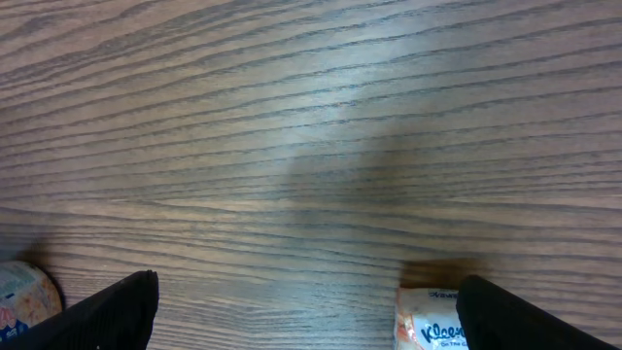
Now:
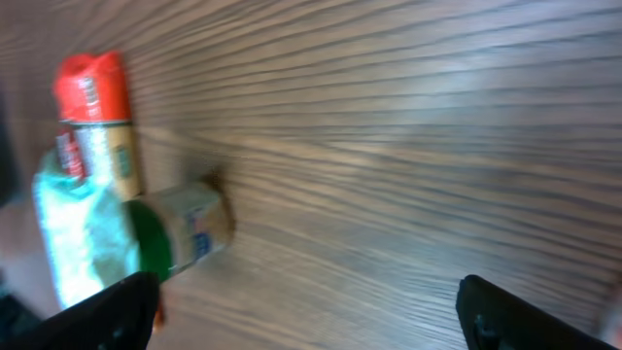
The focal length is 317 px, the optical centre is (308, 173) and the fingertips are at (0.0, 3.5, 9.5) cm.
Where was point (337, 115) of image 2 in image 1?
[164, 174]
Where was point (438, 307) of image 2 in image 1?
[283, 341]
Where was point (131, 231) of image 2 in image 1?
out of view
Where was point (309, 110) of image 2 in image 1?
[135, 171]
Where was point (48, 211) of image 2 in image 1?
out of view
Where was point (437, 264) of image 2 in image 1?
[275, 301]
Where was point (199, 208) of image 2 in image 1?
[11, 294]
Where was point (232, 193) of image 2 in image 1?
[60, 267]
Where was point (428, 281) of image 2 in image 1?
[270, 319]
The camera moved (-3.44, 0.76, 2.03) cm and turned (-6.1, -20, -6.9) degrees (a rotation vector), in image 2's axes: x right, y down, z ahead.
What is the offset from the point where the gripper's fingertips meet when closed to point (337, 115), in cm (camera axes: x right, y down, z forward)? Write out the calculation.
Same point in image 1: (164, 174)
Lens distortion: small
Corrected for the turn = (164, 174) rotated by (6.1, 20, 6.9) degrees = (286, 132)
Shift in x = 286 − 337 = -51 px
Pixels from centre = 286 − 308 = -22 px
Depth = (focal length × move right − pixels from centre × move ahead) / shift = (317 × (-3.44) − (-22) × 2.03) / (-51) = (-1090.48 − (-44.66)) / (-51) = -1045.82 / (-51) = 20.5 cm
Right of the camera = (x − centre x) × depth / focal length = (337 − 308) × 20.5 / 317 = 1.9 cm
Down from the camera = (y − centre y) × depth / focal length = (115 − 173) × 20.5 / 317 = -3.8 cm
Offset = (right, down, depth) − fingertips = (1.9, -3.8, 20.5) − (0.0, 3.5, 9.5) = (1.9, -7.3, 11.0) cm
Is that point where the fingertips would close? no
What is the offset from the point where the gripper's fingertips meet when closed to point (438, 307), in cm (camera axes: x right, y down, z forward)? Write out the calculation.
Same point in image 1: (283, 341)
Lens distortion: small
Corrected for the turn = (283, 341) rotated by (6.1, 20, 6.9) degrees = (376, 306)
Shift in x = 376 − 438 = -62 px
Pixels from centre = 376 − 308 = 68 px
Depth = (focal length × move right − pixels from centre × move ahead) / shift = (317 × (-3.44) − 68 × 2.03) / (-62) = (-1090.48 − 138.04) / (-62) = -1228.52 / (-62) = 19.8 cm
Right of the camera ≈ 8.3 cm
Down from the camera ≈ 8.5 cm
Offset = (right, down, depth) − fingertips = (8.3, 8.5, 19.8) − (0.0, 3.5, 9.5) = (8.3, 5.0, 10.3) cm
Is that point where the fingertips would close? no
